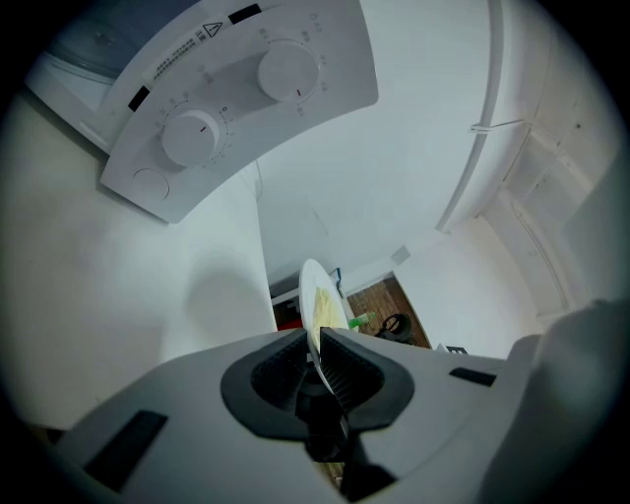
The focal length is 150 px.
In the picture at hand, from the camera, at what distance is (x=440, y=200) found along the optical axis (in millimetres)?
1057

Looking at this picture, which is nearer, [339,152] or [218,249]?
[218,249]

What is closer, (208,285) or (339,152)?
(208,285)

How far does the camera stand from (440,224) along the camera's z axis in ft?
4.781

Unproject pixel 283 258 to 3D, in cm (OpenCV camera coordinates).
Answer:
(-22.8, 2.8, 106.5)

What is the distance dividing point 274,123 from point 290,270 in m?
1.198

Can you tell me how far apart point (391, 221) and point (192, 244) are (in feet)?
4.100

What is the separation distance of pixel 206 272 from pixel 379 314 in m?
2.009

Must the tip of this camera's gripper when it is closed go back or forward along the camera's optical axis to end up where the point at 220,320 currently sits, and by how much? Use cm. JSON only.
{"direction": "forward", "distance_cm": 5.8}

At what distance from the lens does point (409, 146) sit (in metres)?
0.567

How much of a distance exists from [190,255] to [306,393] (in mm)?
951

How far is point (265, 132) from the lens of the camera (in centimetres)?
9.7

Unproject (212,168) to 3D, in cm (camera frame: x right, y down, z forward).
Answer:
(-9.0, -7.6, 10.5)

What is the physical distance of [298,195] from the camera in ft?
2.176

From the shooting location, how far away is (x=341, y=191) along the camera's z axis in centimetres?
71.5

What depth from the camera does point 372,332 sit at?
1714mm

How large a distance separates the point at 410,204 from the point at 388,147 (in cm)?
58.8

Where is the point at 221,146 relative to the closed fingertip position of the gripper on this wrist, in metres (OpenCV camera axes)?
(-0.082, -0.141, -0.017)

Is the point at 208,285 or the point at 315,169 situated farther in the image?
the point at 315,169

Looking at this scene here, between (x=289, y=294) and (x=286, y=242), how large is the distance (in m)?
0.487

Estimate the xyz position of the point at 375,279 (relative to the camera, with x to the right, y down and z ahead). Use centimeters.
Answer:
(78.2, 31.5, 181.2)

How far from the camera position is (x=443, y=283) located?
1.480 meters

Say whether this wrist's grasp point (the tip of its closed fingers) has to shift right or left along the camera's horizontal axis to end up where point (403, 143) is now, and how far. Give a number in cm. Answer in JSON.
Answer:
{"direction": "right", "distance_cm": 41.4}

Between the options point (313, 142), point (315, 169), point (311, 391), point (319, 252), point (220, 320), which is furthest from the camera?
point (319, 252)

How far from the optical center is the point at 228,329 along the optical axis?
17.2 cm

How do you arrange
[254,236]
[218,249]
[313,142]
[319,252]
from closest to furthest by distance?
[218,249]
[254,236]
[313,142]
[319,252]

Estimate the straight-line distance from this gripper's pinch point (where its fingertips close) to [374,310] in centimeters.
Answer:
197.5
